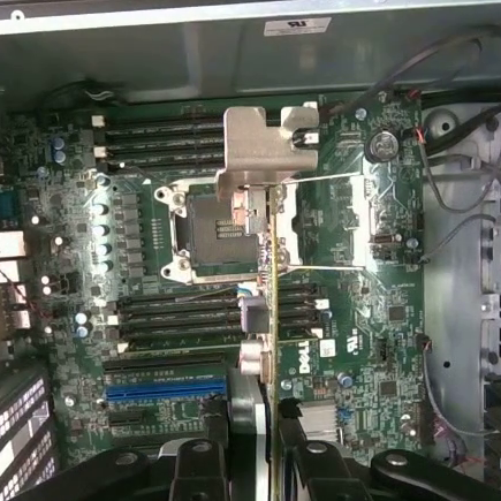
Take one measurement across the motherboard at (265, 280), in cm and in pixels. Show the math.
True span: about 29.1 cm
Opposite edges: (24, 285), (422, 277)
Span in pixels = sqrt((422 - 24)^2 + (285 - 277)^2) = 398 px
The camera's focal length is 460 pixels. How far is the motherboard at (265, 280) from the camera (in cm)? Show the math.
Distance from the camera = focal length * true span / span in pixels = 460 * 29.1 / 398 = 33.6 cm
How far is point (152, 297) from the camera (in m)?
0.331
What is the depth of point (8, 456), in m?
0.267
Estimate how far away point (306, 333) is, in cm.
32.5
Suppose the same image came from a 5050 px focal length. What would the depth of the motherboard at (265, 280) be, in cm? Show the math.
Distance from the camera = focal length * true span / span in pixels = 5050 * 29.1 / 398 = 369.2 cm
